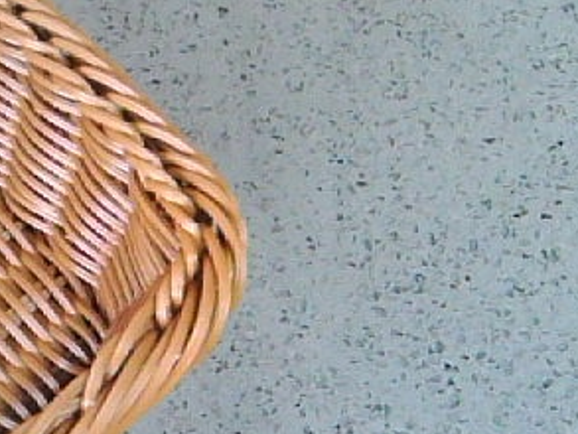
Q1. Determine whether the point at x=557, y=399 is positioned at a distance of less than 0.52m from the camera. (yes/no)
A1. Yes

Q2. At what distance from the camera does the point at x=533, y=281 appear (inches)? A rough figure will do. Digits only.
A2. 11

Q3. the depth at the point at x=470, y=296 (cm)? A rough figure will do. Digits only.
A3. 27

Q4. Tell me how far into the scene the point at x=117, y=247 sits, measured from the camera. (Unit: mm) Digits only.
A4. 247

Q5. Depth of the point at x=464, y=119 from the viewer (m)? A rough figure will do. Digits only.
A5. 0.30

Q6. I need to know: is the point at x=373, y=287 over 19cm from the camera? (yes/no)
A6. Yes

